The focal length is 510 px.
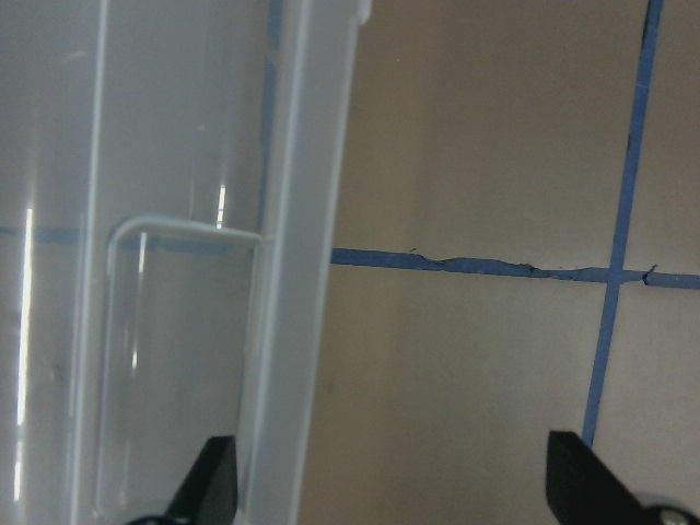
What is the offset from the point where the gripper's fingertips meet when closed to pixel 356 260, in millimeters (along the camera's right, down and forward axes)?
(-11, -59, 163)

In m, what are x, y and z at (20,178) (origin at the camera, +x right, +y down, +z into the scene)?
(-0.194, -0.046, 0.291)

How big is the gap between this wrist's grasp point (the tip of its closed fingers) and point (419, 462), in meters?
0.208

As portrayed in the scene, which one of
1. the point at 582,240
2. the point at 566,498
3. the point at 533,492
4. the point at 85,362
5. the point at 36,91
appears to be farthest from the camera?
the point at 533,492

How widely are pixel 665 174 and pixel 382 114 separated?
0.197 meters

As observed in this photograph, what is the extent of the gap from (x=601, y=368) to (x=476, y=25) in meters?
0.245

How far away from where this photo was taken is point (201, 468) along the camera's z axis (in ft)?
0.409

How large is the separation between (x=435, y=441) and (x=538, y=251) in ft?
0.483

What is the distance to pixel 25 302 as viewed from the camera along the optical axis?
30.1 cm

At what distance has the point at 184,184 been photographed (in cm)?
30.2

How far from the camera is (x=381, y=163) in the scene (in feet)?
1.034

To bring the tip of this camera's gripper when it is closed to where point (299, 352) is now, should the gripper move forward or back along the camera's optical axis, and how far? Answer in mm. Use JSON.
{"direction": "forward", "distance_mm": 167}

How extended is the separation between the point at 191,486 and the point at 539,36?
0.315 meters

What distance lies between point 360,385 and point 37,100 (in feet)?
0.847

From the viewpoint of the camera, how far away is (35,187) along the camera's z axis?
0.293 metres

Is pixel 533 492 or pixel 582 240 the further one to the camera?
pixel 533 492

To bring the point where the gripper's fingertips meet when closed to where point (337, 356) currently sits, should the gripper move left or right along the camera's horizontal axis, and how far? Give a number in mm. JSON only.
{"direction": "left", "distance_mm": 23}

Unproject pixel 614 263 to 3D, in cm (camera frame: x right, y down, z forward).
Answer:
(17.6, 0.3, 34.5)

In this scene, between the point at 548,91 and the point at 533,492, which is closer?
the point at 548,91

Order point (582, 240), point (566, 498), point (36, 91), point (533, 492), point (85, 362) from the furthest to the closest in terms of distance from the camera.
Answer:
point (533, 492) → point (582, 240) → point (85, 362) → point (36, 91) → point (566, 498)

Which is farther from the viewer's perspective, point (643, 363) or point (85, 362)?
point (643, 363)

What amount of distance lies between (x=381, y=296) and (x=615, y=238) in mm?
164

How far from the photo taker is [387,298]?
32.8cm

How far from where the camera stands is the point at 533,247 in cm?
33.6

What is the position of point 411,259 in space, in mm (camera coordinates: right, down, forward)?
(36, 0, 327)

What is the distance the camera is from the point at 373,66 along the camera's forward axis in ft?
1.004

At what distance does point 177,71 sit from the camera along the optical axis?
293mm
